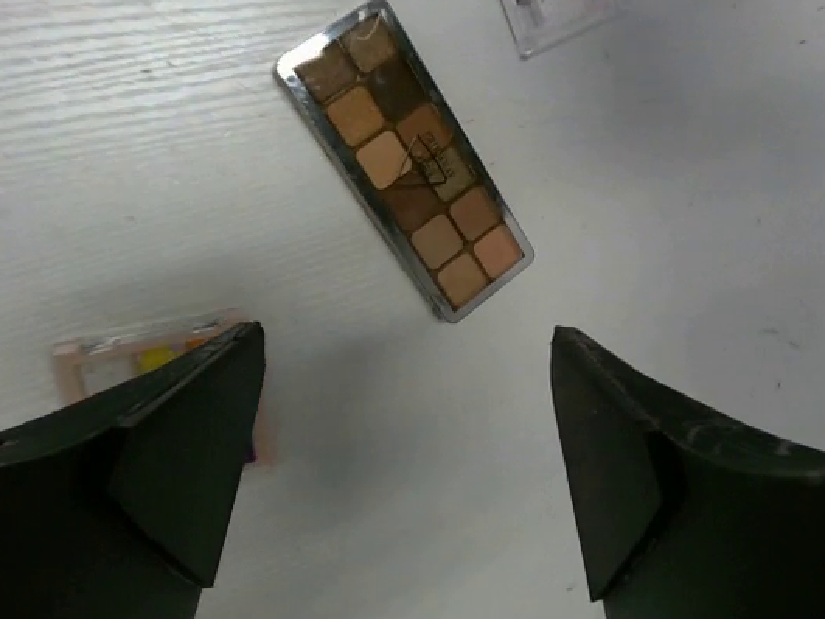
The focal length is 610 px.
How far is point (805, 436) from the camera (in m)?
0.383
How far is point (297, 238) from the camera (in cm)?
24.8
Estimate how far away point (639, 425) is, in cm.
8.6
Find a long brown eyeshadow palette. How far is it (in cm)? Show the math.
Pixel: (356, 78)
Edge pixels: (326, 29), (493, 292)
Size in the image = sqrt((493 - 326)^2 + (292 - 29)^2) = 312 px
Physical size ≈ 13.1 cm
Depth = focal length * physical size / size in the image = 610 * 13.1 / 312 = 25.6 cm
